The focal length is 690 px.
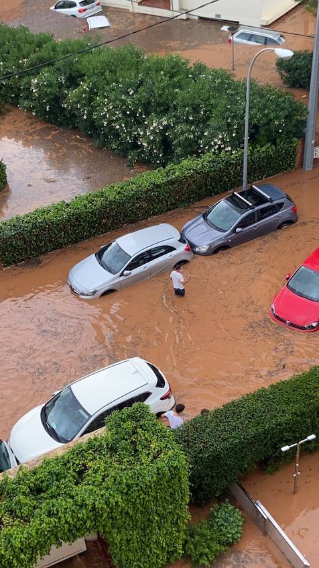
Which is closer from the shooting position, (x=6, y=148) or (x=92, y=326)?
(x=92, y=326)

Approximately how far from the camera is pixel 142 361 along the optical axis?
1387 centimetres

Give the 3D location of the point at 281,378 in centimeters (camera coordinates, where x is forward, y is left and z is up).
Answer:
(1471, -256, -198)

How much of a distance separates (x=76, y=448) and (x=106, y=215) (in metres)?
9.41

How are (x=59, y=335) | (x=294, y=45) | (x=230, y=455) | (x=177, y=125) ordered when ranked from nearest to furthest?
(x=230, y=455), (x=59, y=335), (x=177, y=125), (x=294, y=45)

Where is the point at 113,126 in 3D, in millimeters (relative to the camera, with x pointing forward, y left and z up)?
(22857, 1533, 5249)

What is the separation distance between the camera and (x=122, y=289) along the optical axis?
17.5 meters

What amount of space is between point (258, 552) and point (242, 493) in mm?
999

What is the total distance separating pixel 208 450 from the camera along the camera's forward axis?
11981 mm

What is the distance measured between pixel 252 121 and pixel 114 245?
625 cm

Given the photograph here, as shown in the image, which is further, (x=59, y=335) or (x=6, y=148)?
(x=6, y=148)

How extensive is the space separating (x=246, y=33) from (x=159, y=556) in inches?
948

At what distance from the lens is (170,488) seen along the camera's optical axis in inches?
427

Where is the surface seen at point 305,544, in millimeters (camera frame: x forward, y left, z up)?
(11840, -2454, -4366)

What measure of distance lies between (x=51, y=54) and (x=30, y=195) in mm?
7044

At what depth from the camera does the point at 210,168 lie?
20.3 metres

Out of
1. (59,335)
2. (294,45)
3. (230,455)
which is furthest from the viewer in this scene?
(294,45)

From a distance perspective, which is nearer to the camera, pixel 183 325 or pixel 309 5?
pixel 183 325

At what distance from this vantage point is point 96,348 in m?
15.9

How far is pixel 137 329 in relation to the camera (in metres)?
16.3

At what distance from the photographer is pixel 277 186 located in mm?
21118

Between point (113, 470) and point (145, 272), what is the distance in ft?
25.1

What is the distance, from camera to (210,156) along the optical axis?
810 inches
